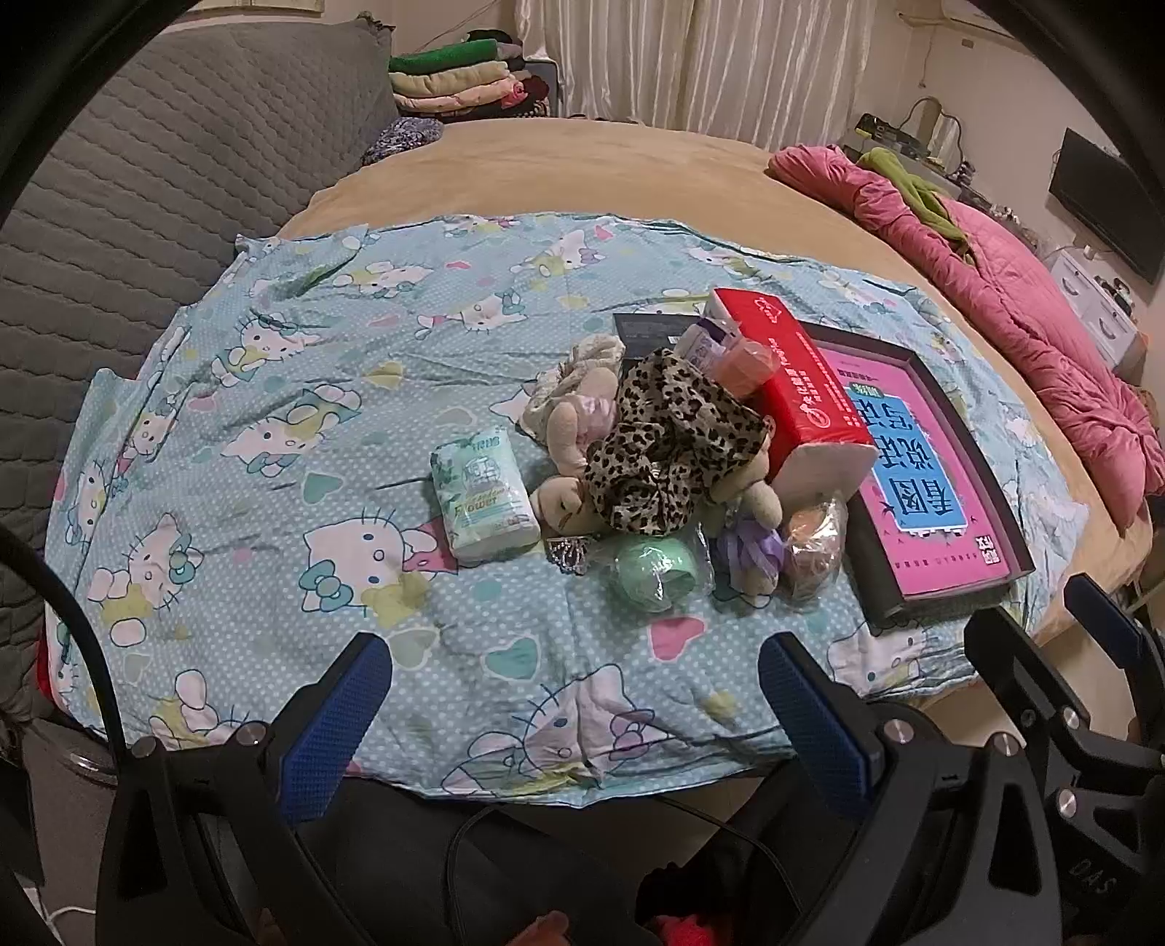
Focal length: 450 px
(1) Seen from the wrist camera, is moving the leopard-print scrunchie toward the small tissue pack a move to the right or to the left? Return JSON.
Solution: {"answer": "left"}
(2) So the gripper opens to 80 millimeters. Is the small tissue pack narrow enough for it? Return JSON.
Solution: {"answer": true}
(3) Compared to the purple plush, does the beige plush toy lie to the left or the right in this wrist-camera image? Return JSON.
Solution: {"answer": "left"}
